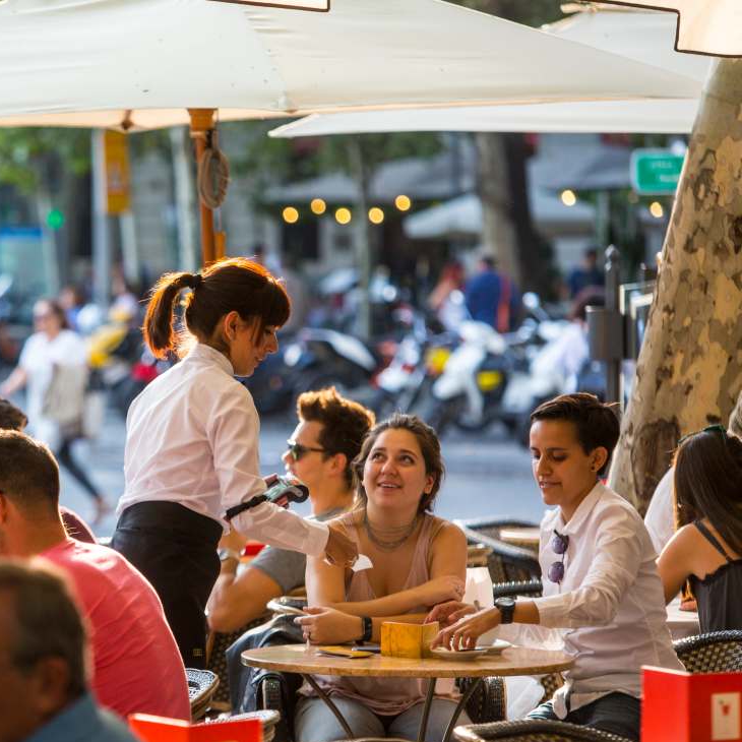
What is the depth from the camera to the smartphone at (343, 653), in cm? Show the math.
Edge pixels: (318, 650), (374, 654)
True size across the line of sight: about 16.2 cm
Size in pixels = sqrt((374 - 318)^2 + (654 - 650)^2) = 56 px
Focal length: about 3730 px
Depth = focal length * true size / size in pixels = 3730 * 16.2 / 56 = 1079.0 cm
